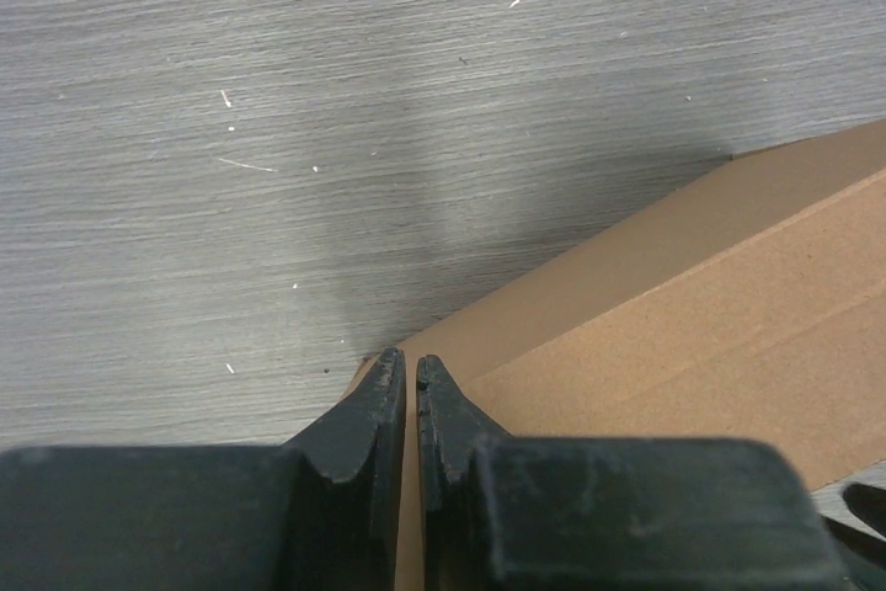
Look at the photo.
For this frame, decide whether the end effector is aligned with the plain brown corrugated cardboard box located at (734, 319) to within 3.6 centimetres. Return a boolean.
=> False
